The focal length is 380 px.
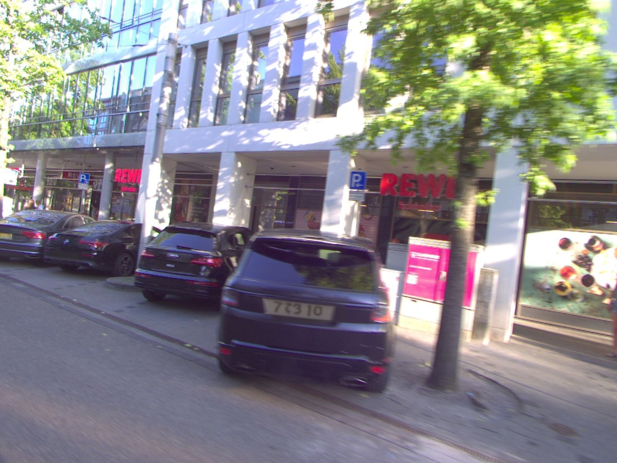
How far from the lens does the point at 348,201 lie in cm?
959

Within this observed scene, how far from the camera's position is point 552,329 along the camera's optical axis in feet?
31.6

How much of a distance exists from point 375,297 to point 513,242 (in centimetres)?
522

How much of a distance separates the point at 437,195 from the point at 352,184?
6.56ft

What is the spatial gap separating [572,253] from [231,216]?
380 inches

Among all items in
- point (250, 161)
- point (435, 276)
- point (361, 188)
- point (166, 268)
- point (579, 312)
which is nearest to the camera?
point (166, 268)

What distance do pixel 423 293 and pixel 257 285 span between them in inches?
197

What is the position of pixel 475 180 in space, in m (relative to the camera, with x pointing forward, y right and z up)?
(4.75, 2.09, 0.61)

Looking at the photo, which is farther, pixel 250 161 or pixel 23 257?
pixel 250 161

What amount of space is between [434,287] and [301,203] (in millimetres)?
8289

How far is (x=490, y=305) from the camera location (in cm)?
703

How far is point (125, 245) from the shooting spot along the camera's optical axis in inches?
390

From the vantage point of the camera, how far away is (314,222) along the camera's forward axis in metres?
14.4

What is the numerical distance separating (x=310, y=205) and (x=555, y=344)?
9760 mm

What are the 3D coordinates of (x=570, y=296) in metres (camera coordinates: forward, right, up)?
(9.87, 6.94, -1.64)

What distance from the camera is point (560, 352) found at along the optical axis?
7.12m

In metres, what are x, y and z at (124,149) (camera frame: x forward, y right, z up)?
(15.50, -7.36, 3.15)

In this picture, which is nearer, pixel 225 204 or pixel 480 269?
pixel 480 269

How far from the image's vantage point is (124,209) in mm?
21096

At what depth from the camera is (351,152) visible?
5559 millimetres

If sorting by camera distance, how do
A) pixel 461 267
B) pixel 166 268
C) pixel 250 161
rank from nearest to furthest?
pixel 461 267
pixel 166 268
pixel 250 161

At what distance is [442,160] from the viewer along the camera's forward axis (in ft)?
19.2

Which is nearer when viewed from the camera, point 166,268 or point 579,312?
point 166,268
